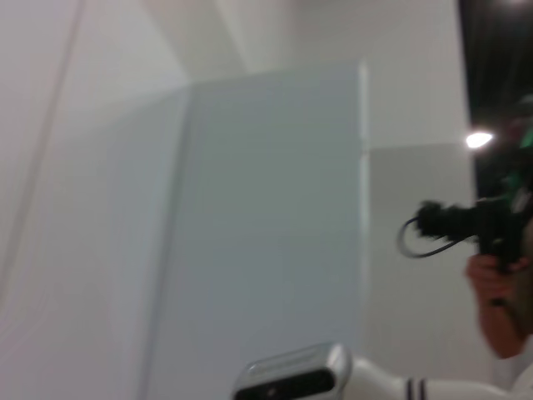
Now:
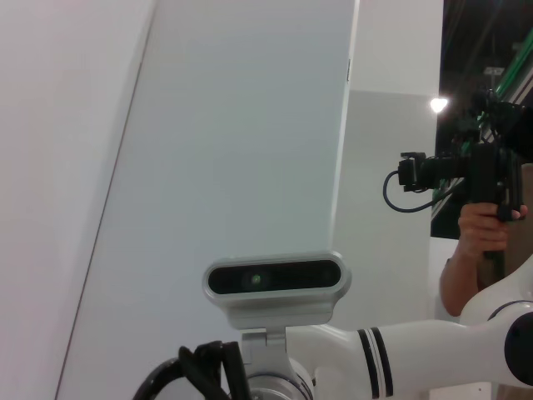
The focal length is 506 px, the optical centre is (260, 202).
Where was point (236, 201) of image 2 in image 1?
[272, 282]
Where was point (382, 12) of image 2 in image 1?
[399, 69]
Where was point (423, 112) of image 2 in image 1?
[453, 155]
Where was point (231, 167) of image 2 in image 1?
[265, 251]
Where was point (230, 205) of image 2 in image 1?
[267, 286]
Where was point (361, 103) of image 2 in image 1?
[392, 157]
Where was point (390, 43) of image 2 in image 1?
[411, 97]
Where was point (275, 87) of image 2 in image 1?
[295, 172]
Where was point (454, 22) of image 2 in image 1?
[478, 59]
